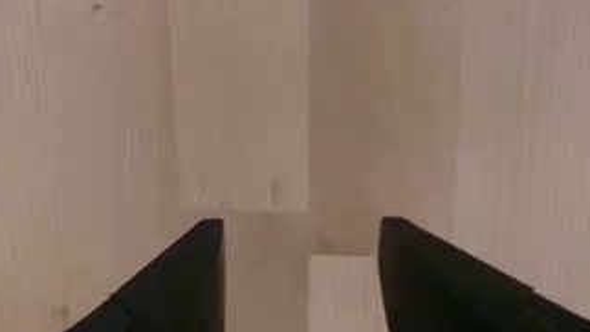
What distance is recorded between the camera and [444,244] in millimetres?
97

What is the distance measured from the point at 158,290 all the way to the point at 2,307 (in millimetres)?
193

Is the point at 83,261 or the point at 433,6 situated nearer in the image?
the point at 433,6

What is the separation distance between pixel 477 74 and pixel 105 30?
0.125 metres

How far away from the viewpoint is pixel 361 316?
0.706ft

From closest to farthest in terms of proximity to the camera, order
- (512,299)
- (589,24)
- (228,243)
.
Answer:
(512,299) < (589,24) < (228,243)

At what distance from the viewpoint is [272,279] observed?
216mm

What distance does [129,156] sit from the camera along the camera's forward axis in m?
0.211

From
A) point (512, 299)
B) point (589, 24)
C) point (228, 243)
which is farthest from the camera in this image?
point (228, 243)

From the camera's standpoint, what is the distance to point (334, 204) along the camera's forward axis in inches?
8.15

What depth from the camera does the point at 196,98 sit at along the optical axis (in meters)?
0.203

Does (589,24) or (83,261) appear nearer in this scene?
(589,24)

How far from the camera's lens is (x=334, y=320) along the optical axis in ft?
0.711

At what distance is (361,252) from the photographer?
0.210 metres

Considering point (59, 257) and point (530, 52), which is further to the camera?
point (59, 257)

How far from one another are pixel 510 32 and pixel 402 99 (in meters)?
0.038

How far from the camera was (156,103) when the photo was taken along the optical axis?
20.5 centimetres

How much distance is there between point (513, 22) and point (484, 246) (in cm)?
7.3

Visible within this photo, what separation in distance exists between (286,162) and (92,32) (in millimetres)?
81

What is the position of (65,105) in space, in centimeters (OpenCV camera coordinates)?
(-8.3, -2.2, 20.9)

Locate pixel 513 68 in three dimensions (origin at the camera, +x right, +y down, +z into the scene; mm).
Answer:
(68, -30, 190)

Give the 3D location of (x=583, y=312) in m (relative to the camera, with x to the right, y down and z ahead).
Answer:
(0.095, 0.049, 0.205)

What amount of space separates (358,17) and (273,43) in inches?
1.12
